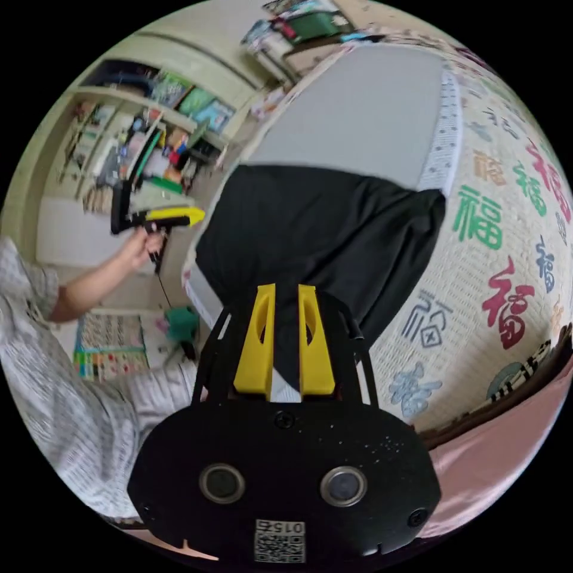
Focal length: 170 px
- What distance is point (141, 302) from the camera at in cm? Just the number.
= 204.7
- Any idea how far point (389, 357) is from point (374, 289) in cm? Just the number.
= 13.9
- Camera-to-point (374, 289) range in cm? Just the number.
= 29.3
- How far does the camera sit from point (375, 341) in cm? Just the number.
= 30.1
